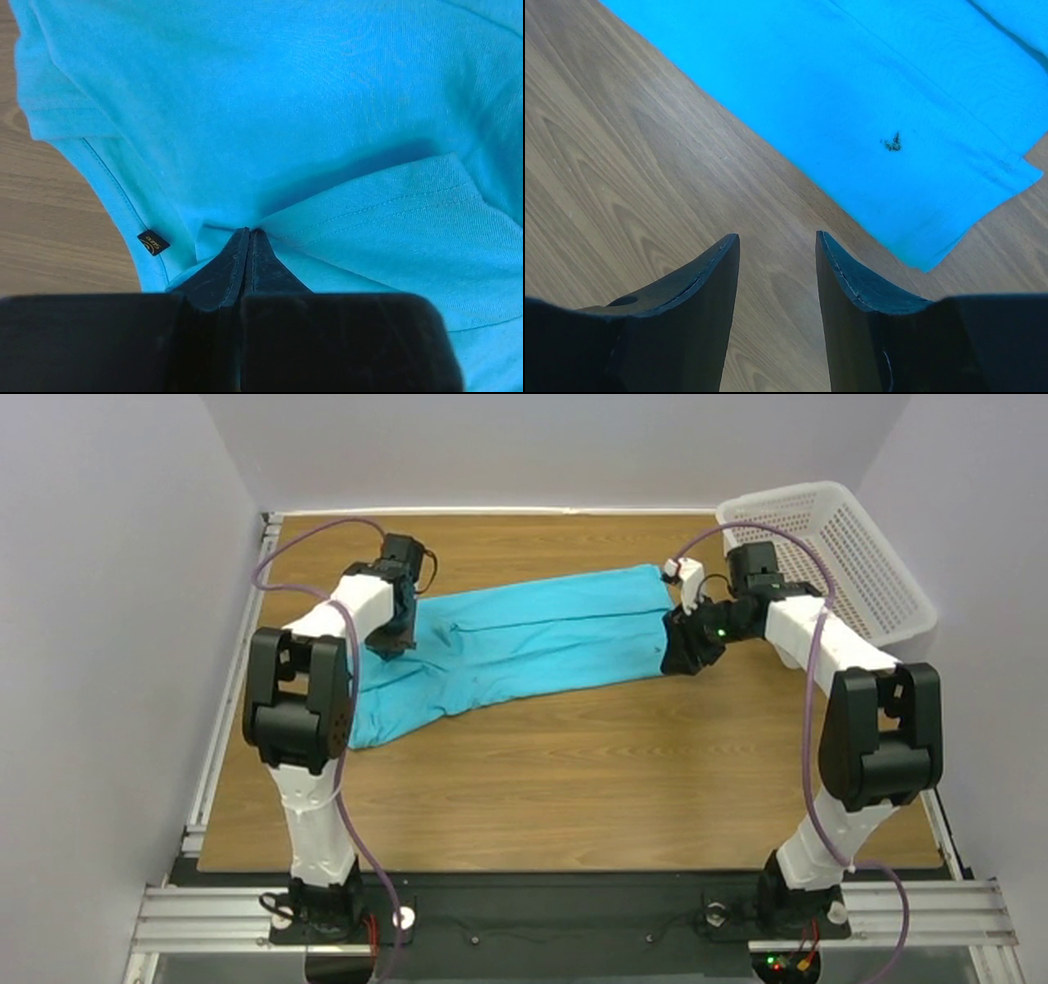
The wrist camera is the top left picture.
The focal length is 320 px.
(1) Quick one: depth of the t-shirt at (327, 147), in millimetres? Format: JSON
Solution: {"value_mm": 137}
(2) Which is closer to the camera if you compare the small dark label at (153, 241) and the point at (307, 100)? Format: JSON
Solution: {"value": "point at (307, 100)"}
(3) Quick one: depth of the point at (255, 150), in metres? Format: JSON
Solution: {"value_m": 0.15}
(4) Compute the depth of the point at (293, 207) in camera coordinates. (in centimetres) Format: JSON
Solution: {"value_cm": 14}
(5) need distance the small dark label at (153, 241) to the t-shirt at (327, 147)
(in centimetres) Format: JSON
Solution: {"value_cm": 12}
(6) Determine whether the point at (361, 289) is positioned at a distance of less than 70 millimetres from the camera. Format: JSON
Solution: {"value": false}
